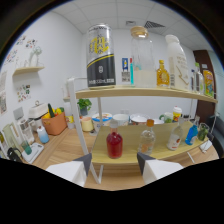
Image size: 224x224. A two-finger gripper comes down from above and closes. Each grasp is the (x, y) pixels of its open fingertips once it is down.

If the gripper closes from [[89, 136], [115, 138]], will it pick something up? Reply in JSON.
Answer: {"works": false, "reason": "slips"}

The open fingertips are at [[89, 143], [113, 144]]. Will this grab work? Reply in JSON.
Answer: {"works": false, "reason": "misses"}

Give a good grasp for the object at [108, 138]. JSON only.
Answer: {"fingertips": [[101, 134], [127, 135]]}

